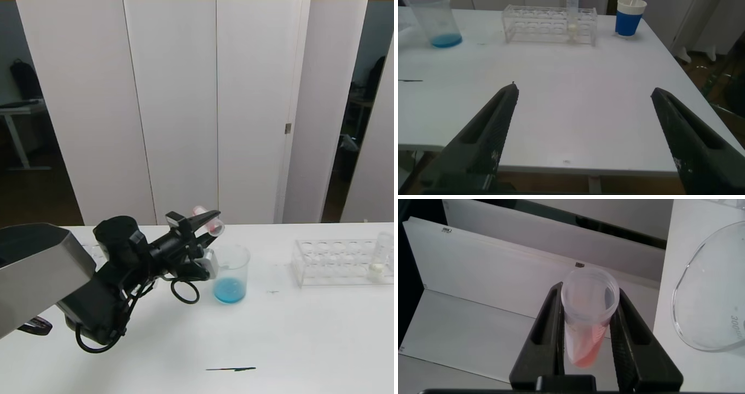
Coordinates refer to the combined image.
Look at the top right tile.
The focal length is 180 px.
Operator: How far is the spot at (x=686, y=18) to the spot at (x=659, y=19)? (Unit: centimetres)
Robot: Approx. 19.2 centimeters
Operator: Is the spot at (x=505, y=156) set back farther from the camera than the spot at (x=659, y=19)?
Robot: No
Operator: What distance separates the spot at (x=686, y=18) from the camera? (Unit: centimetres)
Robot: Approx. 137.9 centimeters
Operator: Depth comparison between the spot at (x=697, y=47) and the spot at (x=615, y=60): which is farther?
Robot: The spot at (x=697, y=47)
Operator: Tell me how far into the scene the spot at (x=418, y=60) sits, measured from the camera. (Unit: centimetres)
Robot: Approx. 39.8 centimeters
Operator: How far off is the spot at (x=509, y=159) from the spot at (x=418, y=60)? (Unit: centimetres)
Robot: Approx. 35.3 centimeters
Operator: Let me know the depth of the spot at (x=509, y=159). (Unit: centimetres)
Robot: Approx. 23.8 centimeters
Operator: distance from the spot at (x=615, y=60) to the spot at (x=505, y=156)? (Unit: centimetres)
Robot: Approx. 31.8 centimeters
